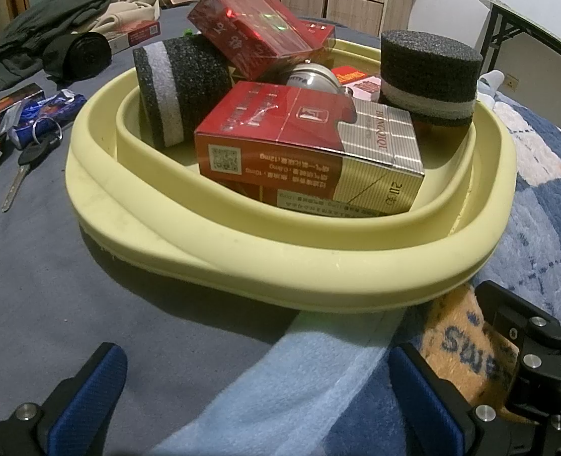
(1) How far is the surface at [168, 87] from me, looking through this camera?
1) 132 mm
2) 65 mm
Solution: 1)
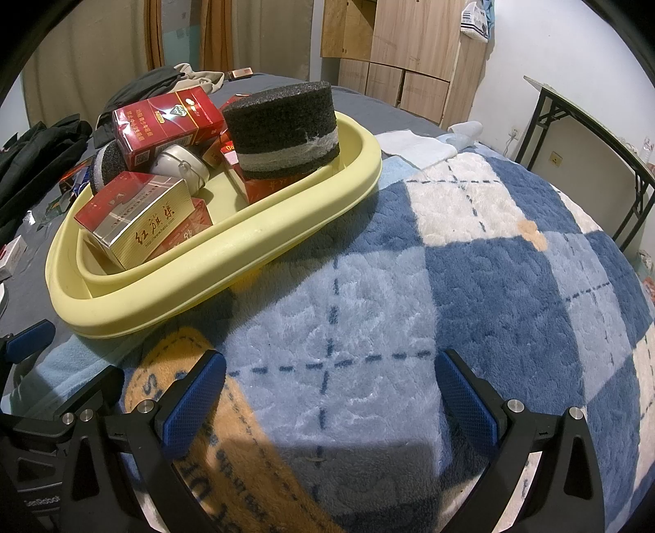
(2) How far is the surface at [138, 224] from me, looking through this camera?
1) 119 mm
2) 232 mm
Solution: 1)
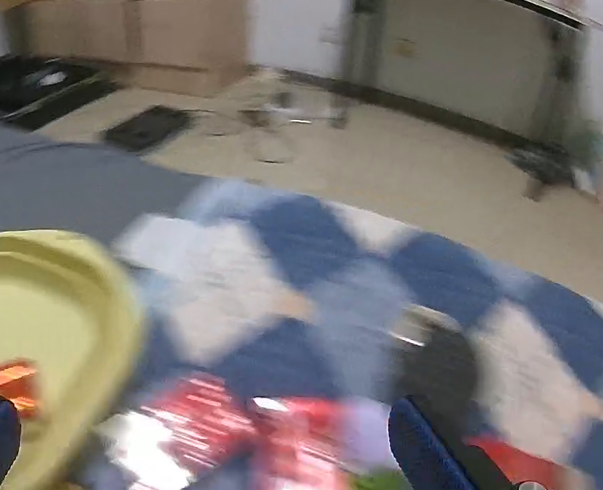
(3) How far is the surface at [214, 152] from me, looking through this camera?
1) 1564 mm
2) 3136 mm
Solution: 1)
